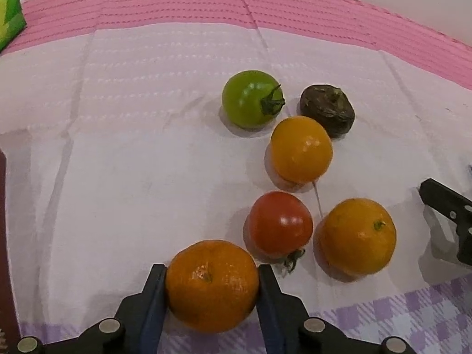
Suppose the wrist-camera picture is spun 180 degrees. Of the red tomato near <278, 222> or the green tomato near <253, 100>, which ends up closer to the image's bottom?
The green tomato
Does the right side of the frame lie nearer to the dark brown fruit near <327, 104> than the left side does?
Yes
